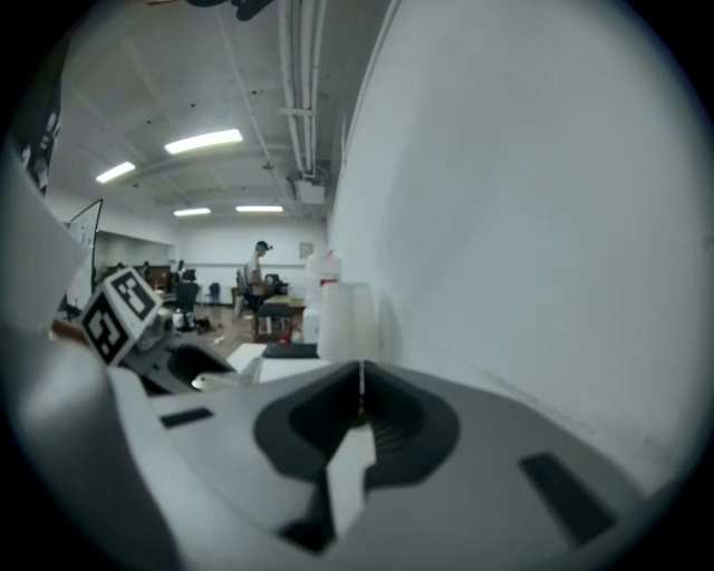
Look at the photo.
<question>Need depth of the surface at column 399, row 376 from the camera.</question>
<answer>8.0 centimetres</answer>
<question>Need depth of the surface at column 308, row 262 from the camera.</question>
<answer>137.0 centimetres</answer>
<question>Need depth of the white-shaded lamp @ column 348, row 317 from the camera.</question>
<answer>35.0 centimetres</answer>
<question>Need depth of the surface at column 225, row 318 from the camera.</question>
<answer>349.4 centimetres</answer>
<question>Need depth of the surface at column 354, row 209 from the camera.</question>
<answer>82.9 centimetres</answer>
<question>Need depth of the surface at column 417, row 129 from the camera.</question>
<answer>23.4 centimetres</answer>
